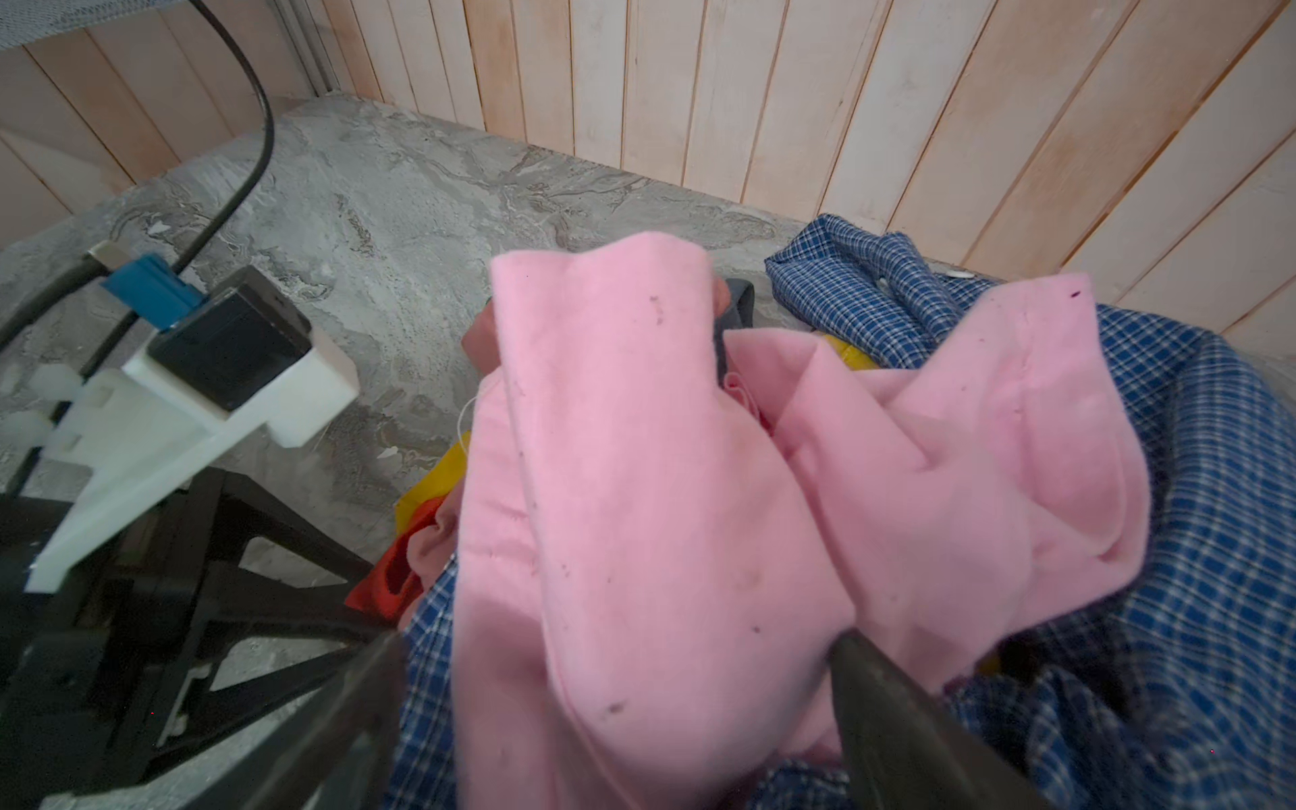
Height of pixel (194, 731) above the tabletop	73 millimeters
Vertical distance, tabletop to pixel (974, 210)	31 millimeters
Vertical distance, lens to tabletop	249 millimeters
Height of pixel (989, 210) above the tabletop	33 millimeters
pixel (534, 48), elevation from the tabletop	79 millimeters
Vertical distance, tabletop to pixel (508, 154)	0 millimeters
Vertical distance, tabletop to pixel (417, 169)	0 millimeters
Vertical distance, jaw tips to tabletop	144 millimeters
